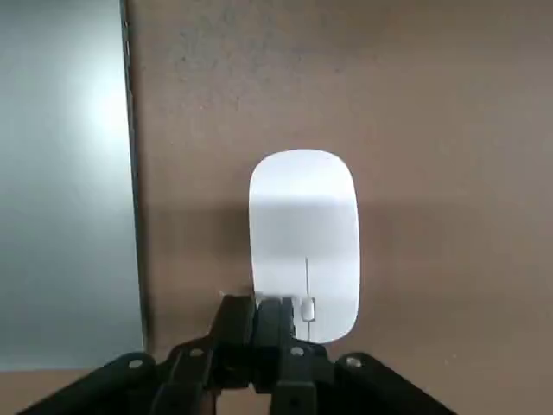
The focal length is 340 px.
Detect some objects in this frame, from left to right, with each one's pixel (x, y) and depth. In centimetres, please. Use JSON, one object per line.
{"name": "silver laptop", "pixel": [70, 288], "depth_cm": 18.8}
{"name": "white computer mouse", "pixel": [303, 219], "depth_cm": 18.1}

